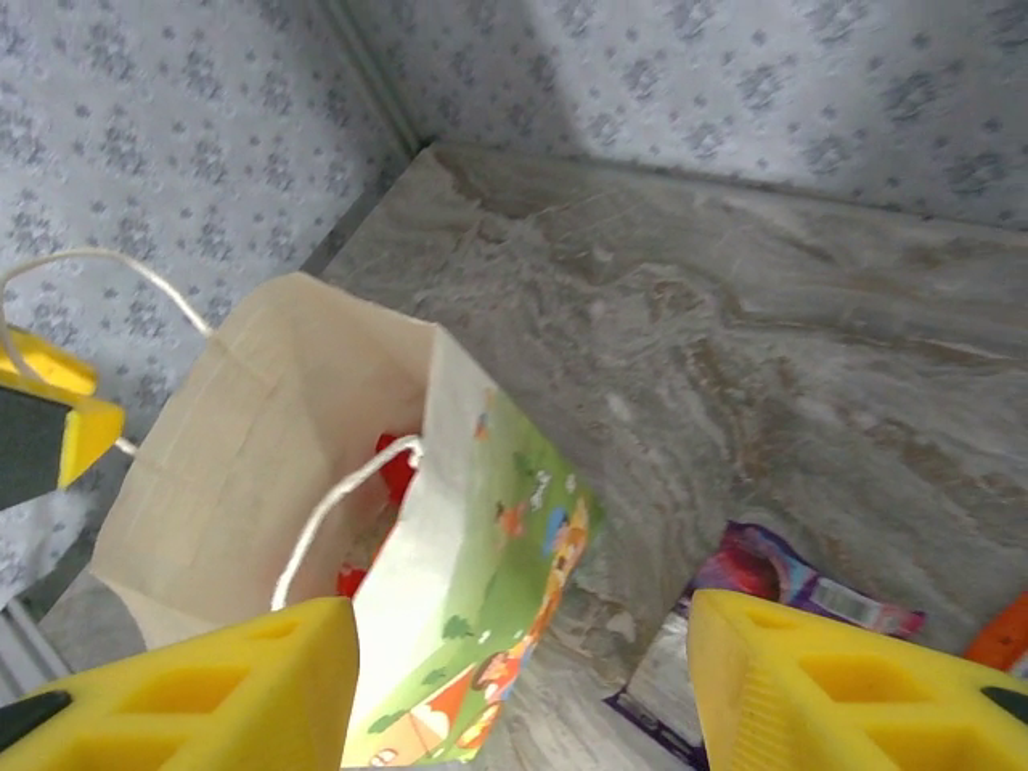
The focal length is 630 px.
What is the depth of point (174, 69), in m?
0.628
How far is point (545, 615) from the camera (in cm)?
41.7
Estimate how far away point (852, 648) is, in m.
0.071
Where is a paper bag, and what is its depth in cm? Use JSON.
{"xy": [312, 370], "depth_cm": 39.9}
